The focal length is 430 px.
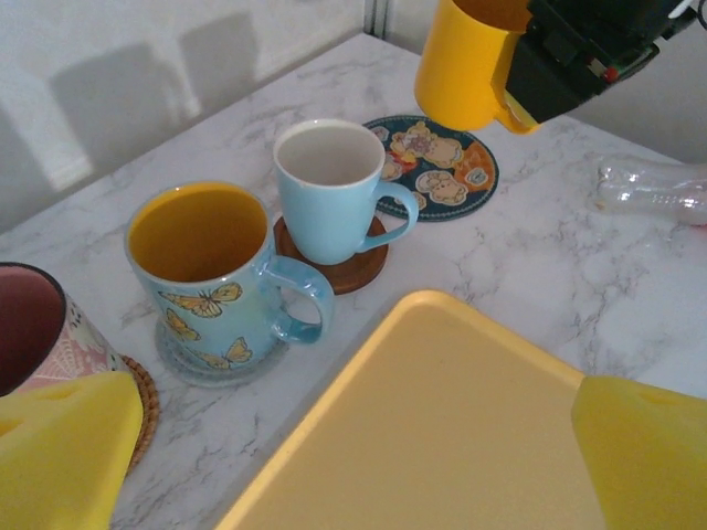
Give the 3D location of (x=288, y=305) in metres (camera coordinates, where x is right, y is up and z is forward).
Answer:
(-0.054, -0.036, 0.368)

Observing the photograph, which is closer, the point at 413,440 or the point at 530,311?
the point at 413,440

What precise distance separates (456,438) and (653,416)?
0.827 ft

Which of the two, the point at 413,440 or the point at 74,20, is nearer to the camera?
the point at 413,440

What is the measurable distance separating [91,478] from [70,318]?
0.544 ft

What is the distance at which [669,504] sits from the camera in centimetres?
6.8

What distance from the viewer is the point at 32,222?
411 mm

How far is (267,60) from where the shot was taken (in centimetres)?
58.0

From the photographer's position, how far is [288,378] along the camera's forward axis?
32.9 centimetres

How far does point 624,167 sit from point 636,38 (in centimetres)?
21.5

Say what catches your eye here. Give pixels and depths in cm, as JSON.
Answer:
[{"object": "patterned coaster", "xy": [436, 166], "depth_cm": 48.8}, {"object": "yellow cup", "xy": [464, 61], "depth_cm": 30.9}, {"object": "yellow tray", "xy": [442, 420], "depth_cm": 31.1}, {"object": "wooden coaster", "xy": [359, 271], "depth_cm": 38.4}, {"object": "pink cup", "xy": [28, 320], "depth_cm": 25.1}]

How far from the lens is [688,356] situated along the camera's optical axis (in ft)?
1.170

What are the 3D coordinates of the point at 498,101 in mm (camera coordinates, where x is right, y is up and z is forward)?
(113, 125, 331)

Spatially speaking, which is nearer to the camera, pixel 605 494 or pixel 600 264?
pixel 605 494

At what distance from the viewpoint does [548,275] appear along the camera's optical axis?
0.403m

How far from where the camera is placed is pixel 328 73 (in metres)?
0.606

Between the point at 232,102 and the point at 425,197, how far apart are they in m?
0.297

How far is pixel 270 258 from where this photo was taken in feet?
0.847
